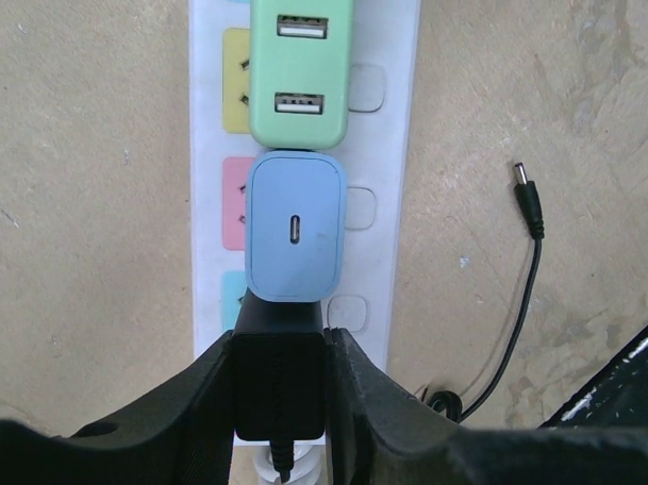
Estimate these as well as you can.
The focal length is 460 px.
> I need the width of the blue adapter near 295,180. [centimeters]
It's about 3.0 cm across.
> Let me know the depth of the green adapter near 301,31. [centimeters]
Maybe 12.8 cm.
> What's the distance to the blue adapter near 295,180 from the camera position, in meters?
0.136 m or so.
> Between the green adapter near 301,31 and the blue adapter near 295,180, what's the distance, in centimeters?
4.2 cm
